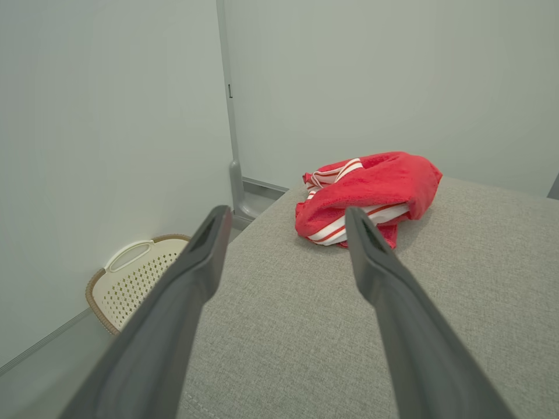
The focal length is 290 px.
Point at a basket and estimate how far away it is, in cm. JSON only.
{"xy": [137, 276], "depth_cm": 63.8}
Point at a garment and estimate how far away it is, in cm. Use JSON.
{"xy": [367, 195], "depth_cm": 29.2}
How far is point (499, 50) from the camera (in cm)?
59.5
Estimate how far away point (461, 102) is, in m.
0.675
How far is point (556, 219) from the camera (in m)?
0.356
